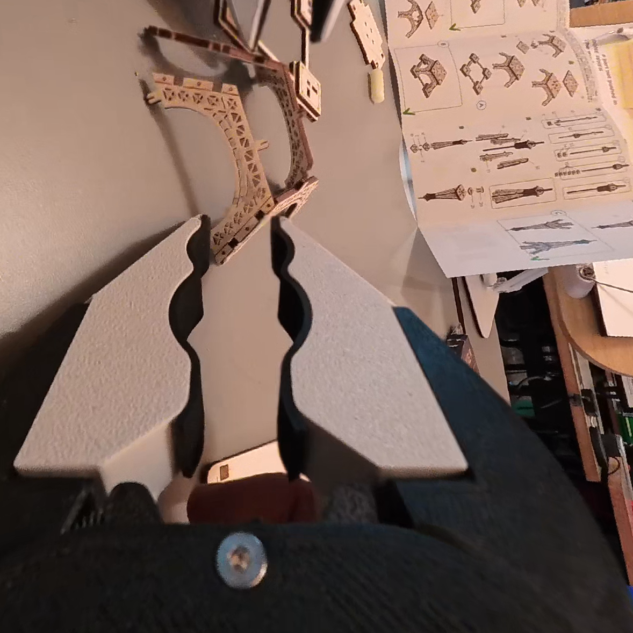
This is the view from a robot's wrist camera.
Of the spot at pixel 234,441 and the spot at pixel 470,18, the one in front from the camera's view is the spot at pixel 234,441.
Of the spot at pixel 100,616 and the spot at pixel 545,207, the one with the larger depth is the spot at pixel 545,207.
From the camera's viewpoint, the farther of the spot at pixel 474,199 and the spot at pixel 249,443 is the spot at pixel 474,199.
The distance between the lens and the spot at pixel 552,162 is 37.5 cm.
